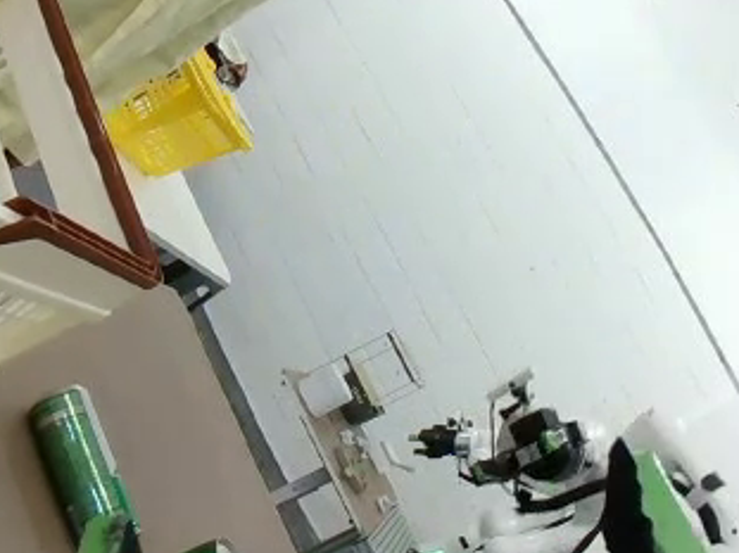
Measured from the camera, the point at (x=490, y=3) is 4.70 m away.
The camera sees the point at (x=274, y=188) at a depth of 4.91 m.
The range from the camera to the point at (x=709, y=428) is 4.32 m.
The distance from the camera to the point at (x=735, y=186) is 4.34 m.
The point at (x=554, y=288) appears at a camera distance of 4.54 m.
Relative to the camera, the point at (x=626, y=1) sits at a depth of 4.51 m.
